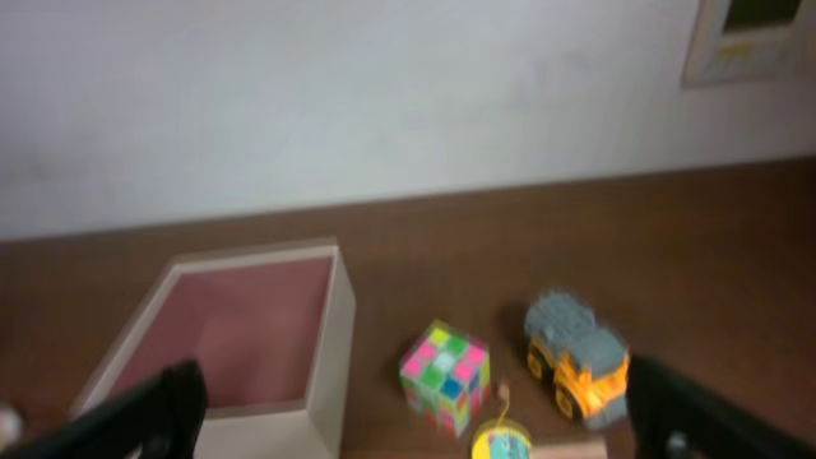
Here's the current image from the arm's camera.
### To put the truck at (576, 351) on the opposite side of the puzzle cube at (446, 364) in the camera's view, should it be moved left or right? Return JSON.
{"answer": "left"}

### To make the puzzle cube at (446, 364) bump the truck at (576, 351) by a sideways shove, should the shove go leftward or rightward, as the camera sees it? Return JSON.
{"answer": "rightward"}

